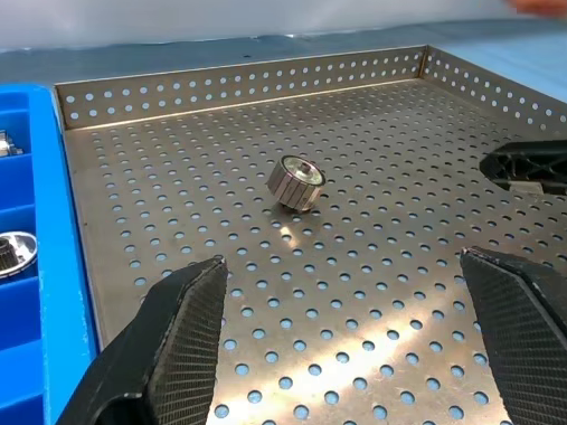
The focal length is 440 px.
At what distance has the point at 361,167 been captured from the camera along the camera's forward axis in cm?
34.9

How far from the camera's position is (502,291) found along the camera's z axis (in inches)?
3.30

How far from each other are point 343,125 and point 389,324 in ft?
0.740

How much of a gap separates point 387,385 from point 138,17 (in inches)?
19.95

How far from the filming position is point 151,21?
53.5cm

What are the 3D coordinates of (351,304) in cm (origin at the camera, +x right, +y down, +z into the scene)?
(3.8, 5.1, 23.8)

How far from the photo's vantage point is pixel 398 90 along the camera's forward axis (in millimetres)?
477

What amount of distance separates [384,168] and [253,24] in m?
0.342

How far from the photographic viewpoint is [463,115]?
437mm

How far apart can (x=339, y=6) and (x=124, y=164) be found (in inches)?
16.99

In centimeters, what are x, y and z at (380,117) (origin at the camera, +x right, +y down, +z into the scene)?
(9.6, -9.2, 42.1)

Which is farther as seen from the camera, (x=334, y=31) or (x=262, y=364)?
(x=334, y=31)

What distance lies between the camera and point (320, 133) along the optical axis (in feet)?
1.284

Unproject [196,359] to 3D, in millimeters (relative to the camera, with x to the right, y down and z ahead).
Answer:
(-16, 27, 81)

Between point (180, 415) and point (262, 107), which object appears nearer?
point (180, 415)

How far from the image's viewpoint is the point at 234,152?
35.9cm

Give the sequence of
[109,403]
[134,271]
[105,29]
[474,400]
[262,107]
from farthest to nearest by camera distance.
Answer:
[105,29] > [262,107] > [134,271] > [474,400] > [109,403]

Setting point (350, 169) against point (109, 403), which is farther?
point (350, 169)

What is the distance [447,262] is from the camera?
0.874 ft

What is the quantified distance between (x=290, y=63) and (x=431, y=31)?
0.352 meters

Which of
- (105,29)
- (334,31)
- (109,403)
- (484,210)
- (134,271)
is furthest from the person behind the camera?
(334,31)

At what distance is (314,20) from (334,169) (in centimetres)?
35.8

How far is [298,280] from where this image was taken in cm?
25.1
